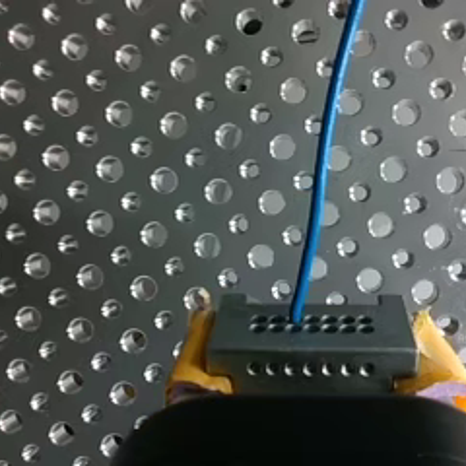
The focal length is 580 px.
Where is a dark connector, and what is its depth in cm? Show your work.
Location: (311, 354)
Endpoints: (208, 343), (416, 345)
Size in the image = sqrt((416 - 208)^2 + (345 - 343)^2) = 208 px
Actual size ≈ 4.1 cm
Distance from the camera = focal length * actual size / size in the image = 580 * 4.1 / 208 = 11.4 cm
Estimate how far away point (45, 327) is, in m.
0.217
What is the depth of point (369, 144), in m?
0.209
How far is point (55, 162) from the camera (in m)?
0.214
